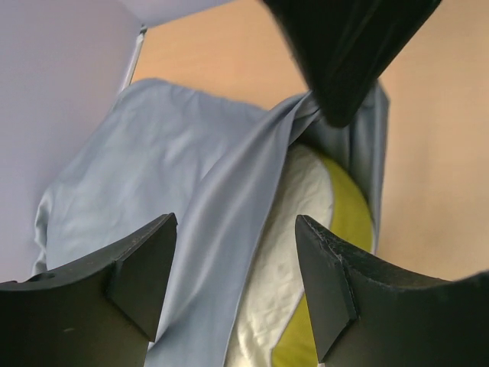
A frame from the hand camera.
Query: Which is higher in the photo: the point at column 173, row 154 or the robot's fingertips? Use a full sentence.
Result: The point at column 173, row 154 is higher in the photo.
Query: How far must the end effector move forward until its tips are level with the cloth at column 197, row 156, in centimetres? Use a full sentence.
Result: Counting only the direction the gripper points, the cloth at column 197, row 156 is ahead of the jaw tips by 19.1 centimetres.
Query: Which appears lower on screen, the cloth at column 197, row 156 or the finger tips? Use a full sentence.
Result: The finger tips are lower in the frame.
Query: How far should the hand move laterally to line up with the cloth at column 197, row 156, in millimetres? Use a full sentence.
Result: The lateral offset of the cloth at column 197, row 156 from the gripper fingertips is 56 millimetres to the left.
